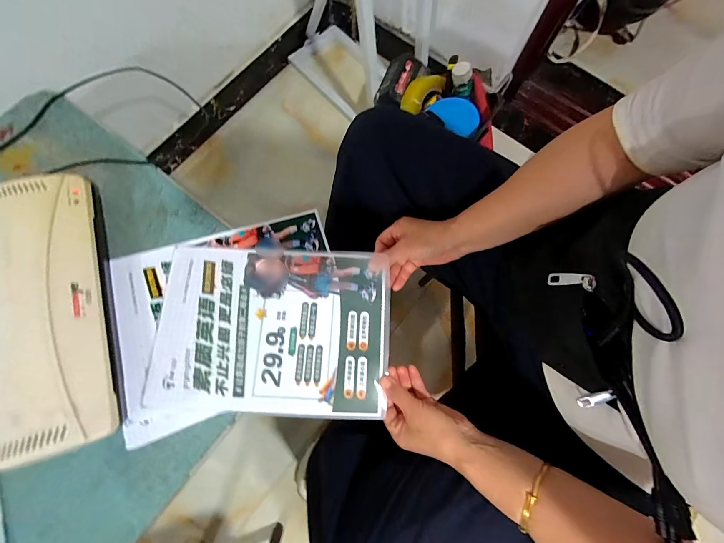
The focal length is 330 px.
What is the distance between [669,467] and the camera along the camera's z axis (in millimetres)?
227

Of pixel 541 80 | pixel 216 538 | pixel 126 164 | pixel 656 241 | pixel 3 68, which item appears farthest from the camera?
pixel 3 68

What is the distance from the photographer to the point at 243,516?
0.767 metres

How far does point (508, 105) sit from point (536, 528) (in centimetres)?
109.1

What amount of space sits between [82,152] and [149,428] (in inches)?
16.81

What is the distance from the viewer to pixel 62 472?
385 mm

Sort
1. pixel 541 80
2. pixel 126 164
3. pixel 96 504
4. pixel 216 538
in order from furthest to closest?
pixel 541 80 > pixel 216 538 > pixel 126 164 > pixel 96 504

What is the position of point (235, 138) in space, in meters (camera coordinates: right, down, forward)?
(-0.396, -0.417, 1.031)

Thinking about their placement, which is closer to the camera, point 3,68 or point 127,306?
point 127,306

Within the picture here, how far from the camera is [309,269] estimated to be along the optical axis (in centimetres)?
45.7

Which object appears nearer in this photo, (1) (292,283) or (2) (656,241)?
(2) (656,241)

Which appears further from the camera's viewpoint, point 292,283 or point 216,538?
point 216,538

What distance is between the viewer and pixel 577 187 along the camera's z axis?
331mm

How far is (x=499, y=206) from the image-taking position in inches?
14.62

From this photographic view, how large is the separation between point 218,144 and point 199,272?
72.6 centimetres

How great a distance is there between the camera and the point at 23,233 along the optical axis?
39.9cm

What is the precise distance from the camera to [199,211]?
48.1cm

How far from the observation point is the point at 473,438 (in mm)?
359

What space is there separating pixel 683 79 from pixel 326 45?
112.6 cm

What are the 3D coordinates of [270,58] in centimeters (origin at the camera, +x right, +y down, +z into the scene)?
(-28.8, -67.2, 103.7)

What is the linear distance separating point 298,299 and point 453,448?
25.7 centimetres

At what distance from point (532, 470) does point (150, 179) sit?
0.617 meters

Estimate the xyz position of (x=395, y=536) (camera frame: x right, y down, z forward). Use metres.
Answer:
(0.033, 0.266, 0.330)
